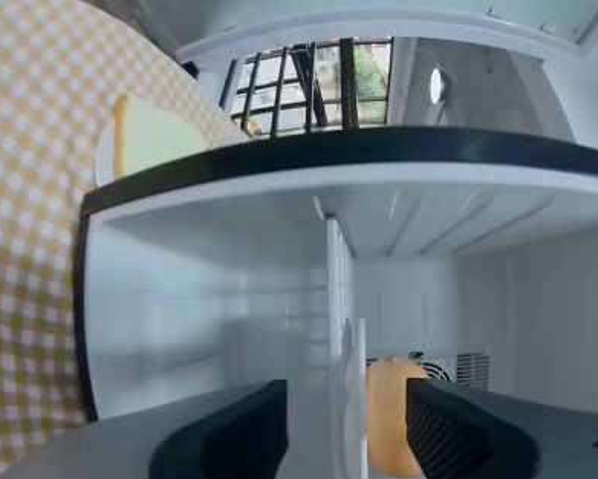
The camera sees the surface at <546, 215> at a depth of 0.10 metres.
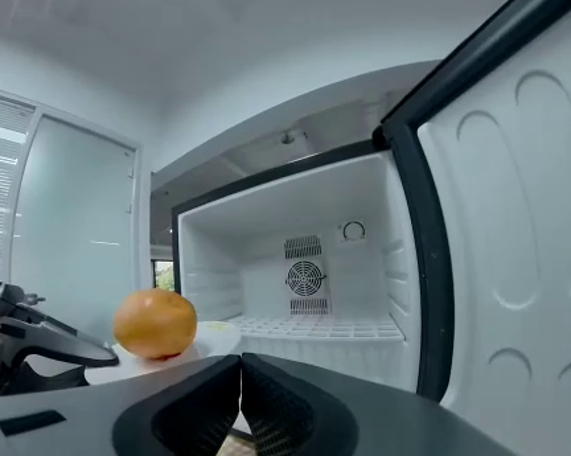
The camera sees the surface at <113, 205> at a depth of 1.27 metres.
